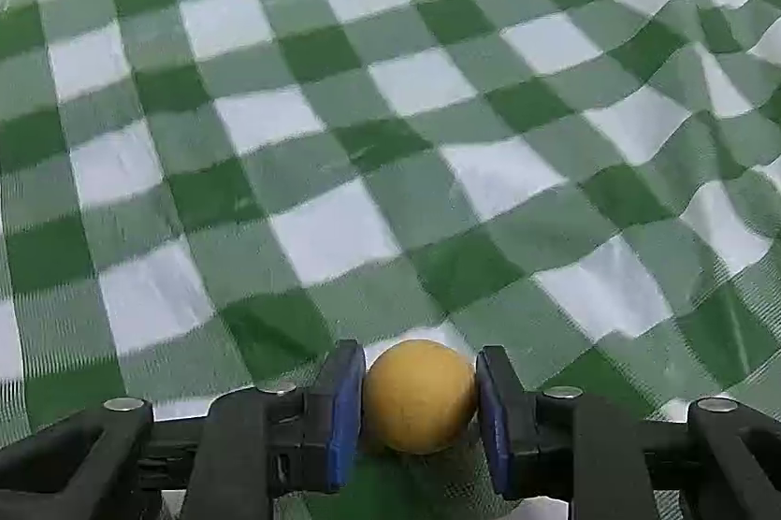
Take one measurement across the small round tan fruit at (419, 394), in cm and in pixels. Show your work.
Physical size: about 2.2 cm
Edge pixels: (419, 339), (419, 454)
Size in the image = 454 - 339 = 115 px
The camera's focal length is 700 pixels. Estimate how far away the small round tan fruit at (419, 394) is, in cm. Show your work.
Depth = focal length * physical size / size in the image = 700 * 2.2 / 115 = 13.4 cm
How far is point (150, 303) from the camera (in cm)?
18.6
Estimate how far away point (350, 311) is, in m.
0.185
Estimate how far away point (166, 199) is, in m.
0.215
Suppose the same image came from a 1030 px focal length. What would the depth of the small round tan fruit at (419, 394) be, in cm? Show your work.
Depth = focal length * physical size / size in the image = 1030 * 2.2 / 115 = 19.7 cm
